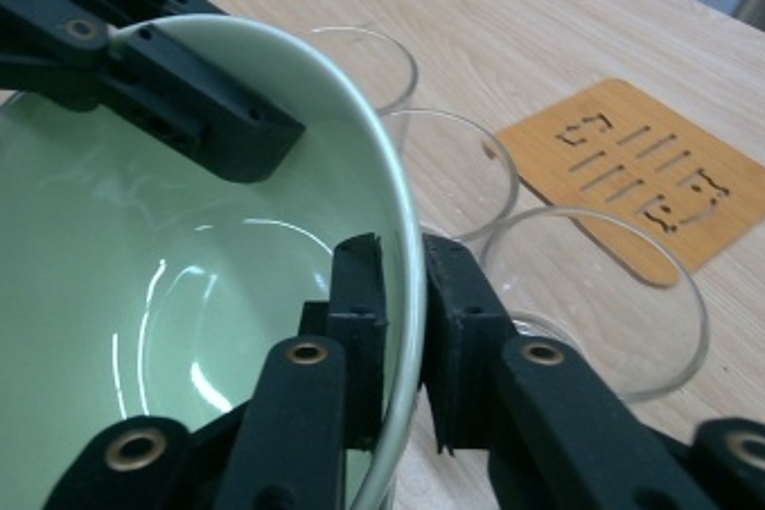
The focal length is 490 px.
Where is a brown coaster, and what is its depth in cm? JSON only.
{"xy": [614, 156], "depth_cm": 31.8}
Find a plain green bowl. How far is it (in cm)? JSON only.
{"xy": [102, 278], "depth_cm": 16.4}
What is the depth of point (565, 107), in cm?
34.7
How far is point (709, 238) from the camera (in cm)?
27.9
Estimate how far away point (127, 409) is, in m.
0.16
